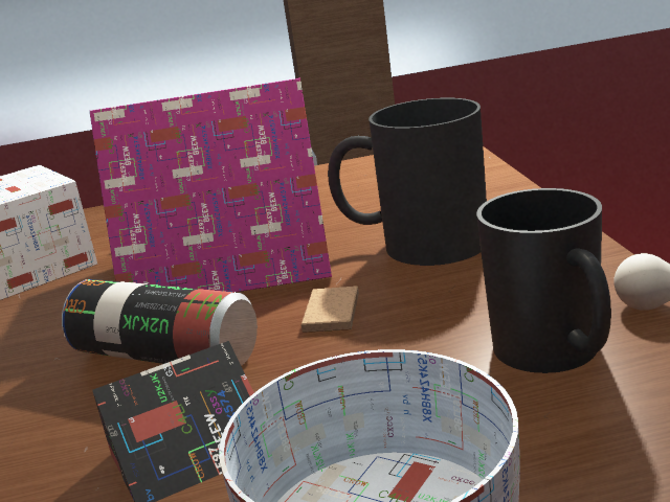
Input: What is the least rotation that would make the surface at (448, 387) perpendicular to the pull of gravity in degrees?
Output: 88
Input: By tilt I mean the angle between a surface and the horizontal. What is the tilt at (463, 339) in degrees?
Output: 0
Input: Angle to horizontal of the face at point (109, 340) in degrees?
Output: 87
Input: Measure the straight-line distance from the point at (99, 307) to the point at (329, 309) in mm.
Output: 160
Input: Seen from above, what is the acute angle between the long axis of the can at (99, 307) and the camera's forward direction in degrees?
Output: 61
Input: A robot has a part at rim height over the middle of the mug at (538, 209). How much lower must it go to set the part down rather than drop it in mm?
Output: 87
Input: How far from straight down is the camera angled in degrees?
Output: 67
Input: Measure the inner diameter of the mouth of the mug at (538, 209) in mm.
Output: 67
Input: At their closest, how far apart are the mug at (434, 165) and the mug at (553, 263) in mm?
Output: 113
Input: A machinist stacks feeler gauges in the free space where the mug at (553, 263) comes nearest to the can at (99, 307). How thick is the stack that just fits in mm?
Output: 155
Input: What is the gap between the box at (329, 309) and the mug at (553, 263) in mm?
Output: 101
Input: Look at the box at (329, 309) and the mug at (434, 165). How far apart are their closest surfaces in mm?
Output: 61
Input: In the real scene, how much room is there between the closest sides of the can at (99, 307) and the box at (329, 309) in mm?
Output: 35
